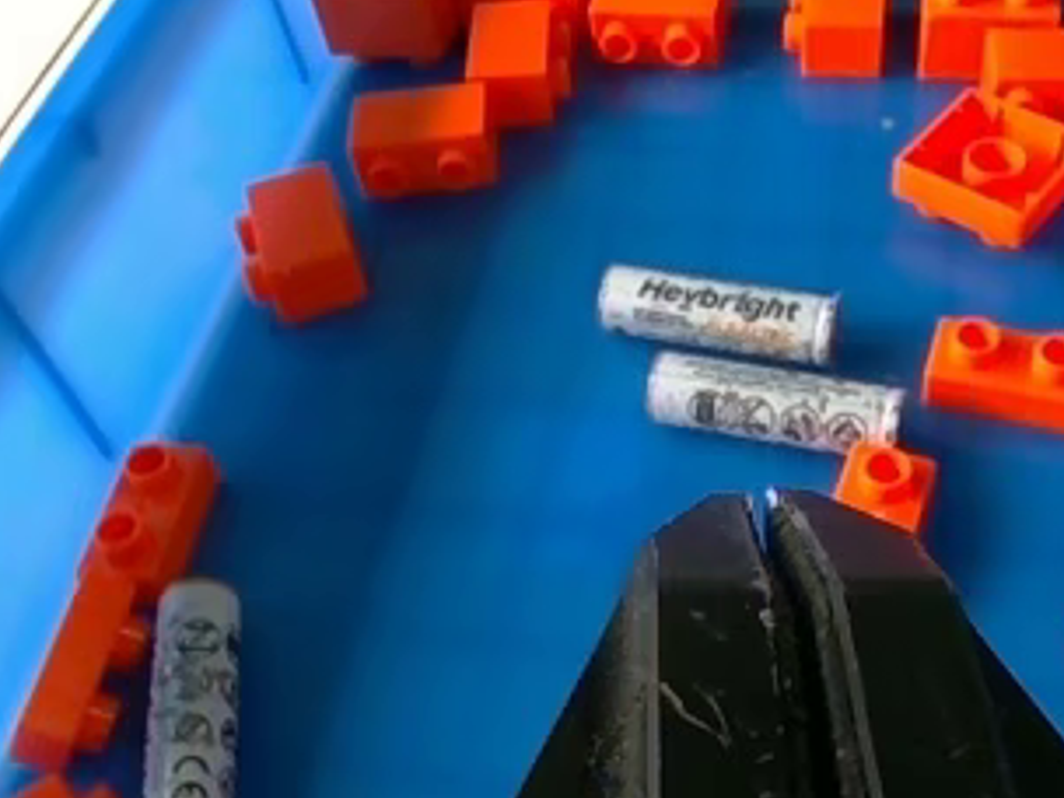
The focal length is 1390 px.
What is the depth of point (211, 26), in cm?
28.9
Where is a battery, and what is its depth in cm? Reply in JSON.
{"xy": [670, 306], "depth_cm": 26.0}
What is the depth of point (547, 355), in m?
0.272
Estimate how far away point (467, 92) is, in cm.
30.3
